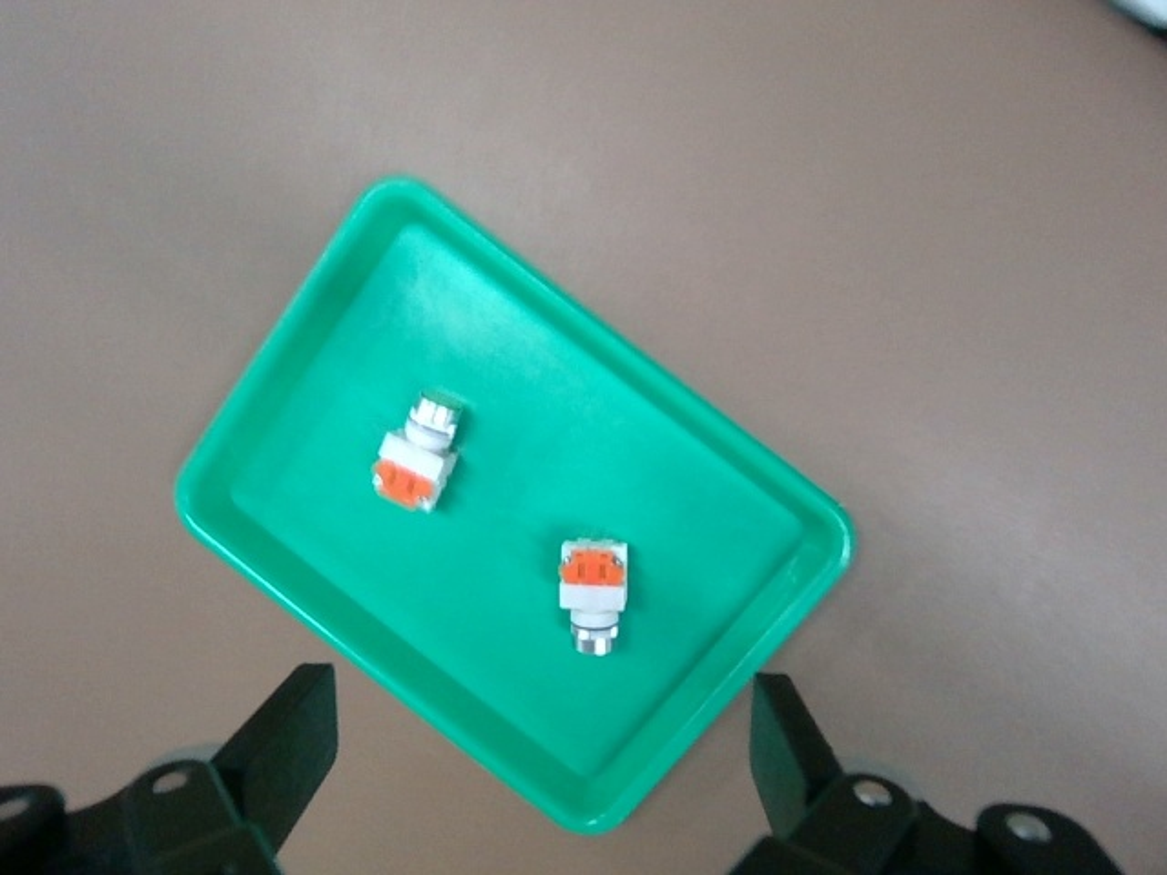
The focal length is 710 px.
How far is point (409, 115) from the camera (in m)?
0.40
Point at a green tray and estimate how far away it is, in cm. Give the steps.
Position in the image: (712, 474)
Endpoints: (269, 333), (737, 694)
Apparent size = √((737 - 269)² + (694 - 333)²) = 591 px
Actual size ≈ 33.8 cm
Depth = focal length × actual size / apparent size = 710 × 33.8 / 591 = 40.6 cm
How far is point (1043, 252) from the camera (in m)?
0.38
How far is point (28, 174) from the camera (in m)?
0.43
